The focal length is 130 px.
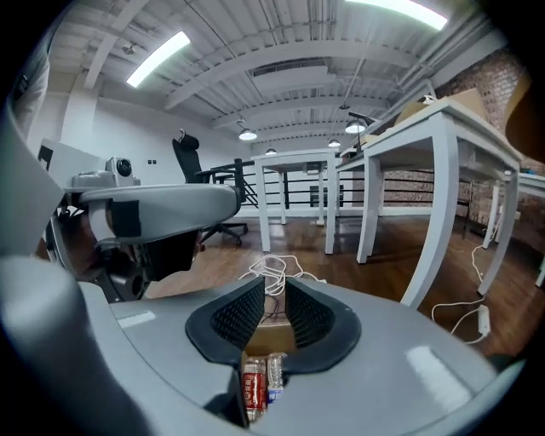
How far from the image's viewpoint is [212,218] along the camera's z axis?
72 mm

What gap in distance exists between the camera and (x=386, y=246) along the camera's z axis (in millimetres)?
871

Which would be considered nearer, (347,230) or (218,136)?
(347,230)

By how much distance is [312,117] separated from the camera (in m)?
4.049

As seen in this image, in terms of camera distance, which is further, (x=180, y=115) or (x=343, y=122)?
(x=343, y=122)

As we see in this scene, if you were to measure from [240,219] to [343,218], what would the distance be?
5.301 feet

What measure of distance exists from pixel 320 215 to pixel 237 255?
1.089 m

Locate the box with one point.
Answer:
(271, 337)

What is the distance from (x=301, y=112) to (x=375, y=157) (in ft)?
14.747

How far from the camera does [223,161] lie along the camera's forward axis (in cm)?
419.5

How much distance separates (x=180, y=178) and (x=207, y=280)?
301.9 centimetres

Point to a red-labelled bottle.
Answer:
(254,388)

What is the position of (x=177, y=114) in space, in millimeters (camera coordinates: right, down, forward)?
(-2444, -2506, 2288)

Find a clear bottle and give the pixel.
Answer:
[274, 373]

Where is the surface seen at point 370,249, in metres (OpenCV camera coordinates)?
(0.673, 0.247, 0.759)

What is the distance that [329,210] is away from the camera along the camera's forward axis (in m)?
0.827

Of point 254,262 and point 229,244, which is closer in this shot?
point 254,262

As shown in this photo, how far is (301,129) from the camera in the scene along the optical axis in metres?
4.691

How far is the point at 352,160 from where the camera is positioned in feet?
3.274

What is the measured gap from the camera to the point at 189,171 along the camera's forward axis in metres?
1.066
